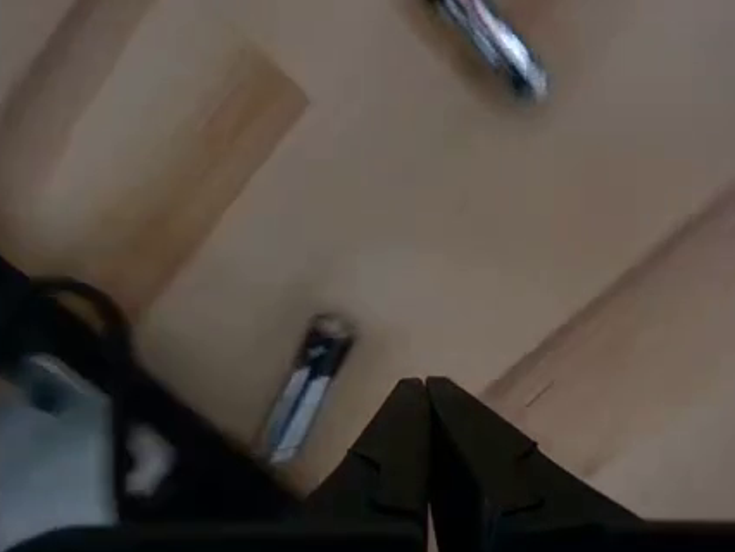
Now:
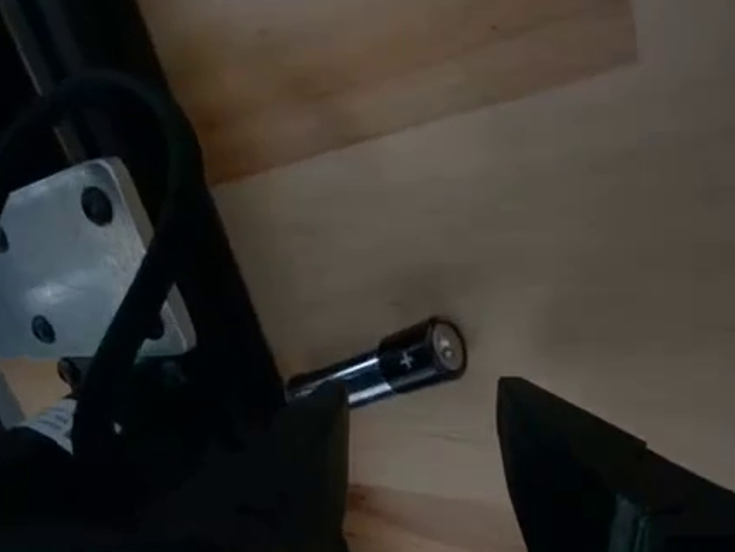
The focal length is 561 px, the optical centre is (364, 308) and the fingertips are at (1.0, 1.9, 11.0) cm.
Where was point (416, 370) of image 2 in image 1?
[329, 349]
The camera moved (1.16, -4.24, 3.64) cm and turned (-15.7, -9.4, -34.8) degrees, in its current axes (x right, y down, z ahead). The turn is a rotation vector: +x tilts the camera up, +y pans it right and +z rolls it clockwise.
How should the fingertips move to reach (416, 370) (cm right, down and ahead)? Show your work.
In image 1: (329, 349)
Lens distortion: small
With the camera's turn undone = (329, 349) rotated by (15.7, 9.4, 34.8) degrees = (445, 202)
Parallax in y = 202 − 370 = -168 px
Pixels from centre = 202 − 308 = -106 px
Depth = (focal length × move down − pixels from centre × move ahead) ÷ parallax = (561 × (-4.24) − (-106) × 3.64) ÷ (-168) = (-2378.64 − (-385.84)) ÷ (-168) = -1992.8 ÷ (-168) = 11.9 cm
Right of the camera = (x − centre x) × depth ÷ focal length = (416 − 364) × 11.9 ÷ 561 = 1.1 cm
Down from the camera = (y − centre y) × depth ÷ focal length = (370 − 308) × 11.9 ÷ 561 = 1.3 cm
Offset = (right, down, depth) − fingertips = (1.1, 1.3, 11.9) − (1.0, 1.9, 11.0) = (0.1, -0.6, 0.9) cm
Would the fingertips close on that exact spot? maybe
